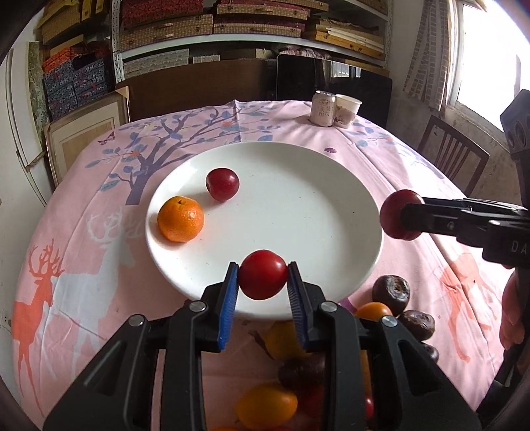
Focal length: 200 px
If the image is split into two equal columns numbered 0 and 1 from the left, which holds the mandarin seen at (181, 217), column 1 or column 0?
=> column 0
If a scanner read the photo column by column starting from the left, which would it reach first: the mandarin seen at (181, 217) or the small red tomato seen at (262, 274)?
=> the mandarin
